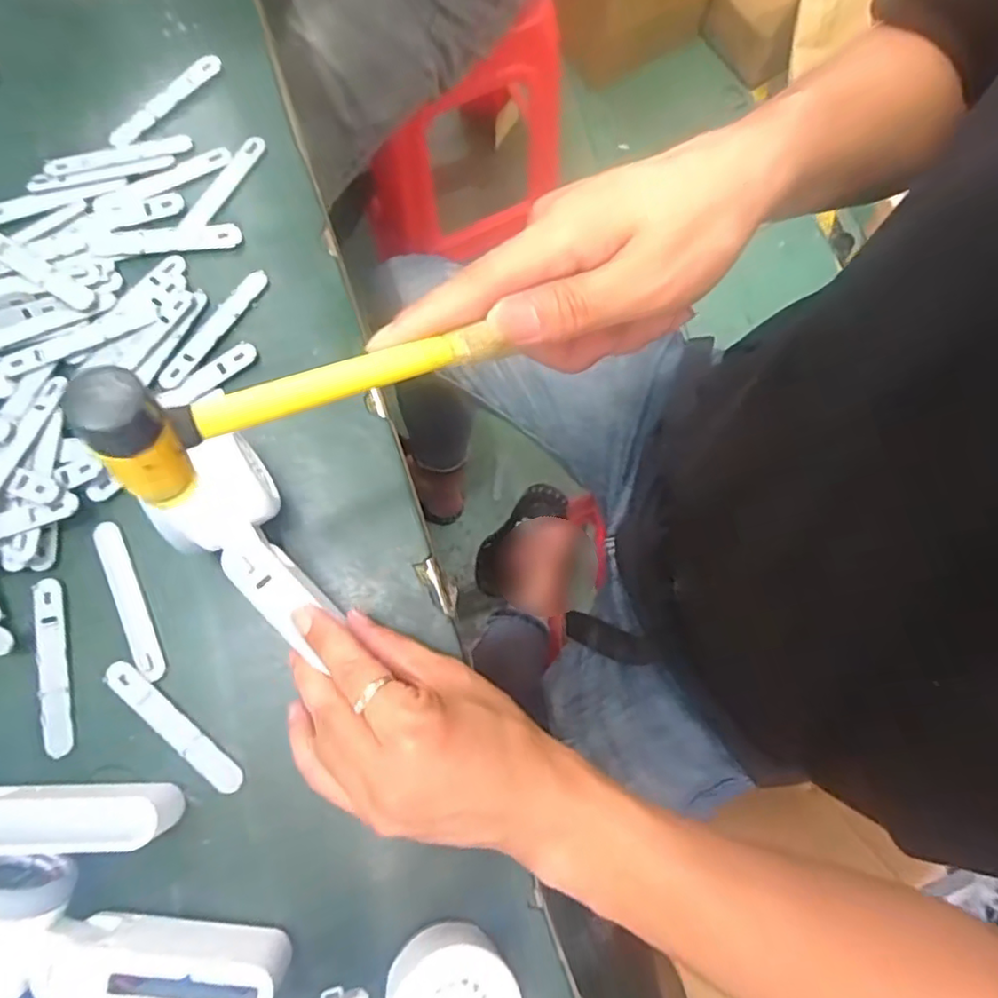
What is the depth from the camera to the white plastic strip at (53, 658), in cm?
33.7
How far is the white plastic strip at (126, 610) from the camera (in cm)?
34.5
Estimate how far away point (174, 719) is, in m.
0.33
